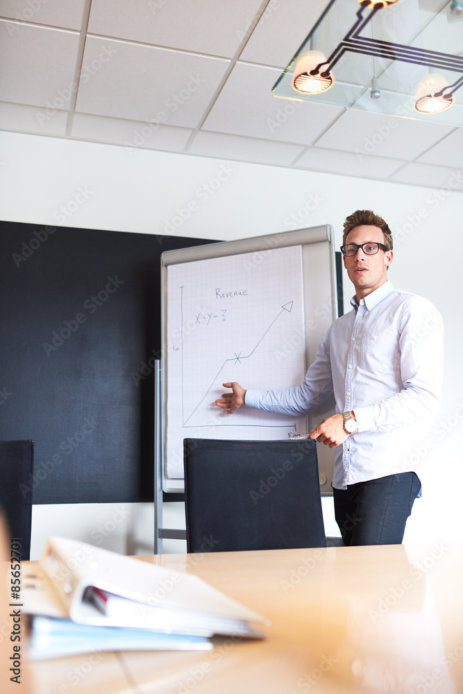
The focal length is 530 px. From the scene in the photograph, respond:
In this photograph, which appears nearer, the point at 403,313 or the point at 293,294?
the point at 403,313

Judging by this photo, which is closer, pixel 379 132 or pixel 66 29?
pixel 66 29

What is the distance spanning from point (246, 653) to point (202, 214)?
10.9 ft

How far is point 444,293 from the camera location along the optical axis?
408 cm

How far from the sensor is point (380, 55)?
1486 mm

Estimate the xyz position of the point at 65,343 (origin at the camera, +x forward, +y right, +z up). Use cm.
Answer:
(319, -99, 2)

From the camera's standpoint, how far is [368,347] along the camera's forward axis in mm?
2281

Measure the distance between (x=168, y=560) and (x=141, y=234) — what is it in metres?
2.60

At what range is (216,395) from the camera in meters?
2.86

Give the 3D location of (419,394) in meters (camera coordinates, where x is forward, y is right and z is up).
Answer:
(2.07, 0.73, -0.18)

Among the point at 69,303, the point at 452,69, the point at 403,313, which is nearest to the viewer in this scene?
the point at 452,69

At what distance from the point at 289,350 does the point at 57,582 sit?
2.24m

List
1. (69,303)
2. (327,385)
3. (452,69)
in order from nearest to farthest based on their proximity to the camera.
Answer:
(452,69) < (327,385) < (69,303)

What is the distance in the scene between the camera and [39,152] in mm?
3400

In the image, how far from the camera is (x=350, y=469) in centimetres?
219

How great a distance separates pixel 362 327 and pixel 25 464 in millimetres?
1495

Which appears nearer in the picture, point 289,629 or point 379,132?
point 289,629

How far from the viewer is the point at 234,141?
3.55 m

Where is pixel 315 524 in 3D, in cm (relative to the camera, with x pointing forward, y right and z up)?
(158, 25, -52)

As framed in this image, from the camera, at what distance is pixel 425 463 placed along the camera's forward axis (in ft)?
12.4

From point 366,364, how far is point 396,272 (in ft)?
6.46

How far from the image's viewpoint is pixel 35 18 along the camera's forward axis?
8.26ft

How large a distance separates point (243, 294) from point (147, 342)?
2.44 feet
